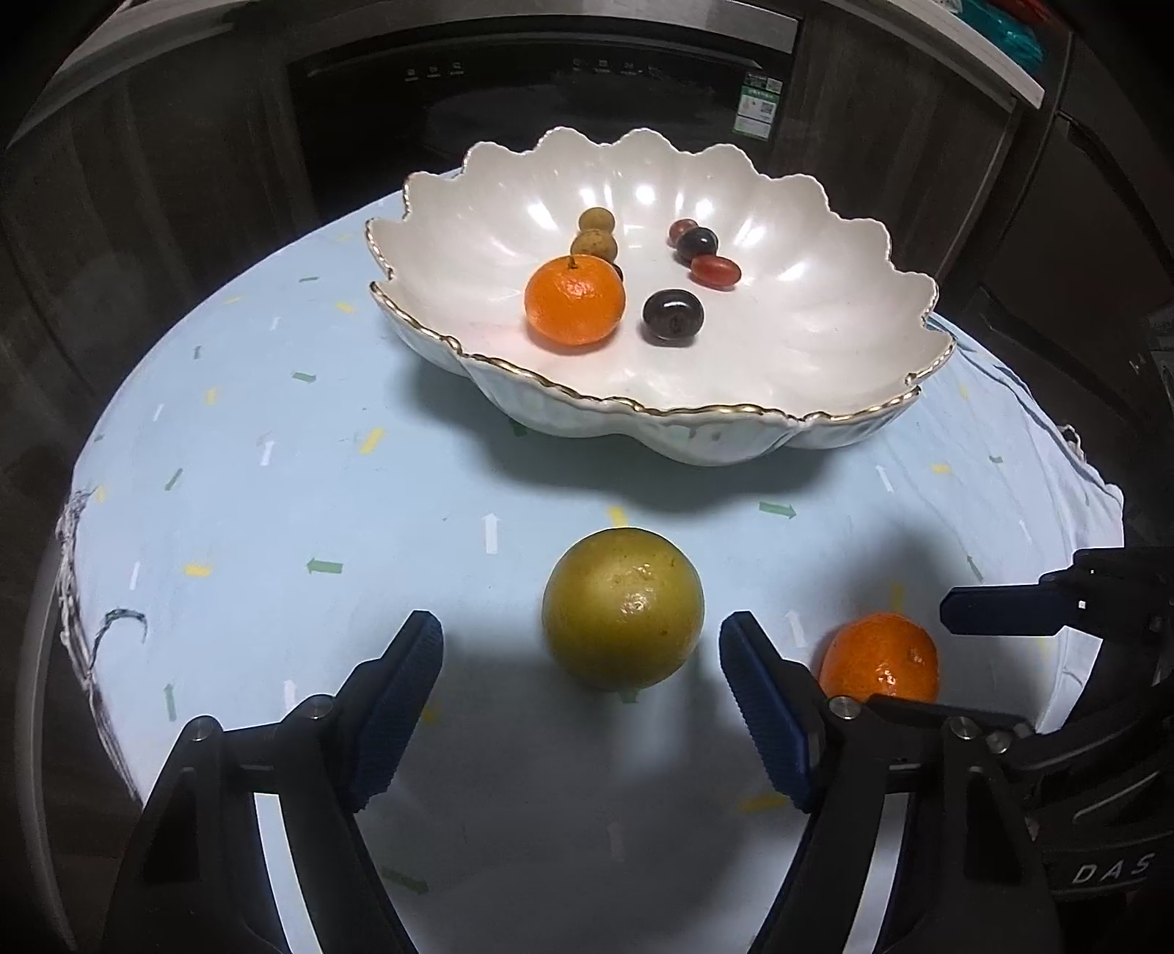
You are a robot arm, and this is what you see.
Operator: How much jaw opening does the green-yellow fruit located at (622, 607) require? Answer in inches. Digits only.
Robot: 1.8
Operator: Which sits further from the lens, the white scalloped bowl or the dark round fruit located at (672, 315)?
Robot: dark round fruit
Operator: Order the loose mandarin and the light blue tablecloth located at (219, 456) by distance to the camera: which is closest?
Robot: loose mandarin
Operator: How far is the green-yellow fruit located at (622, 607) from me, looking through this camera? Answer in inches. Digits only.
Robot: 4.4
